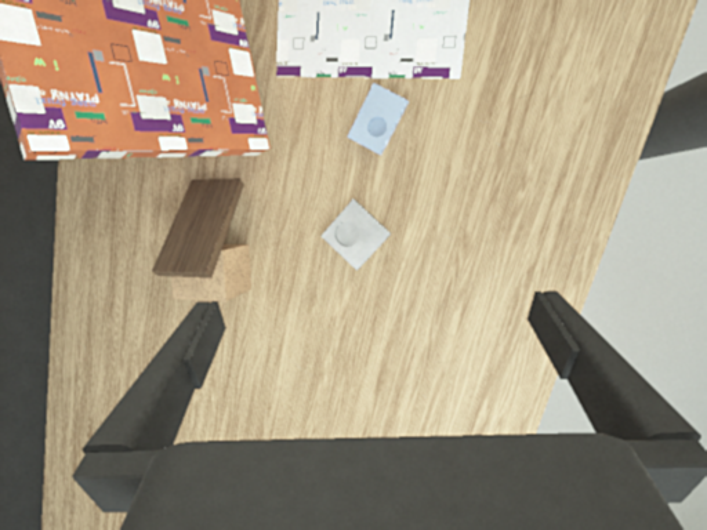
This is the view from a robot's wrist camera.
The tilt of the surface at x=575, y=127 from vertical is 90 deg.
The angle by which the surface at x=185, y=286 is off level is 0 deg.
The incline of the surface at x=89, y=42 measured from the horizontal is 59 deg.
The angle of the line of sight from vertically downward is 16 deg.
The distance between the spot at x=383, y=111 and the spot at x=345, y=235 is 14.6 centimetres.
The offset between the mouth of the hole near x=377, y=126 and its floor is 0.7 centimetres.
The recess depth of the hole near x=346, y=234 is 0.7 centimetres.
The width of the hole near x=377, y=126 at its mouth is 2.2 centimetres.
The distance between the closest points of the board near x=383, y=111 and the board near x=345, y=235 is 5.8 centimetres.
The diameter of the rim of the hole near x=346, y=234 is 3.0 centimetres.
